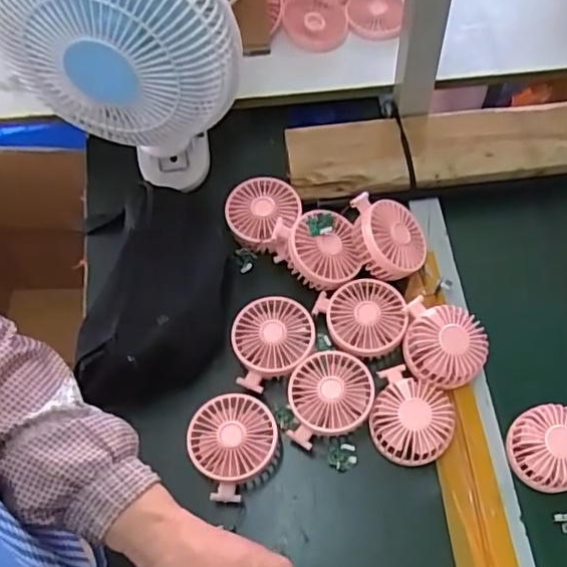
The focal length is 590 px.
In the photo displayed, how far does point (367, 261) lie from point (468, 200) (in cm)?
19.2

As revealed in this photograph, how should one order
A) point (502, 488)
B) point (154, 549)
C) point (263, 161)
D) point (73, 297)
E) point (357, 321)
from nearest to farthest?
point (154, 549) < point (502, 488) < point (357, 321) < point (263, 161) < point (73, 297)

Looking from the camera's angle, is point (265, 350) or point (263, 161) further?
point (263, 161)

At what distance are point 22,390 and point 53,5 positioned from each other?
319 mm

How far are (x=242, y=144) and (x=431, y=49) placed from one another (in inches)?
11.46

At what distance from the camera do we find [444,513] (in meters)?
0.564

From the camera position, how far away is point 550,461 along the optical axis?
55.0 cm

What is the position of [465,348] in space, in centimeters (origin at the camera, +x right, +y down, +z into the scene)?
(19.2, 6.9, 60.1)

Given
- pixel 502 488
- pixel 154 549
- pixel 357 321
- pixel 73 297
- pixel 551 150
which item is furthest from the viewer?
pixel 73 297

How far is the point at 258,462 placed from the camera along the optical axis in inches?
22.64

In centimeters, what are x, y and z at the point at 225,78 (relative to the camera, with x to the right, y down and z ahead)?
(-5.2, -19.0, 59.4)

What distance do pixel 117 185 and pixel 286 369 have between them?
1.292ft

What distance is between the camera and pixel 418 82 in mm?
801

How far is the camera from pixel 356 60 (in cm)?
84.0

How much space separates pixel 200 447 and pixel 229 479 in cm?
4.4

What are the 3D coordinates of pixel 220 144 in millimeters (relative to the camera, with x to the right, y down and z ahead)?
(-87, -197, 896)

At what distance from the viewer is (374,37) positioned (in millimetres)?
872

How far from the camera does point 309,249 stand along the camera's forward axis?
0.681 metres

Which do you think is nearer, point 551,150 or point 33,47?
point 33,47

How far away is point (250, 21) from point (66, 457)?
623 millimetres

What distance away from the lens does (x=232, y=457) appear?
0.578 m

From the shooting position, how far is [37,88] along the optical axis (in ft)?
1.972
